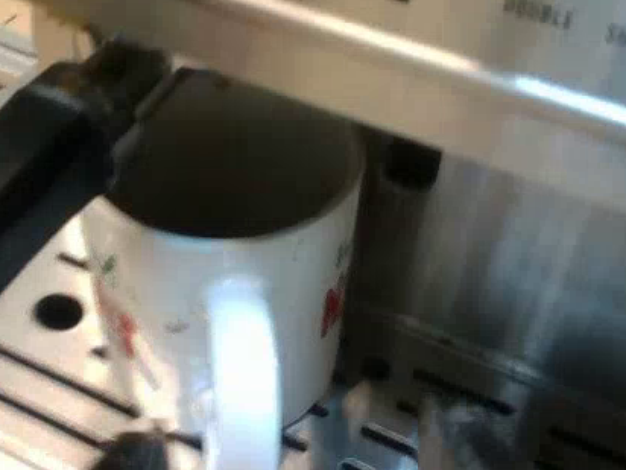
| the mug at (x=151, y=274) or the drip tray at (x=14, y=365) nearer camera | the mug |
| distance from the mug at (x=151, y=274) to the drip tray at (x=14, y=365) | 109 millimetres |
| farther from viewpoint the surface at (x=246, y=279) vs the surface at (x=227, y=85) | the surface at (x=227, y=85) |
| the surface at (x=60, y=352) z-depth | 346 millimetres |
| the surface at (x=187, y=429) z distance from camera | 314 millimetres |
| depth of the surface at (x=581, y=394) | 347 millimetres |
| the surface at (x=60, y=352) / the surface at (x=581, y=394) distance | 195 millimetres |
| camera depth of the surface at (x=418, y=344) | 358 millimetres |
